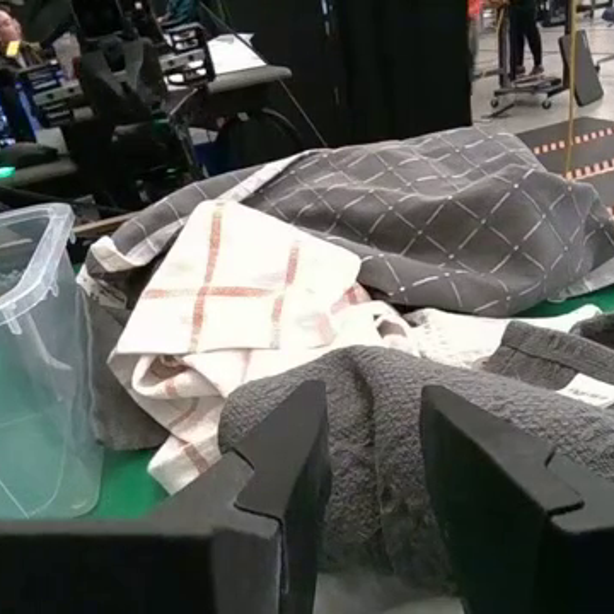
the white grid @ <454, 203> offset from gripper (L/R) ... right: 8.5 centimeters
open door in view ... no
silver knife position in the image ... silver knife not visible
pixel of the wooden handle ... no wooden handle in this image
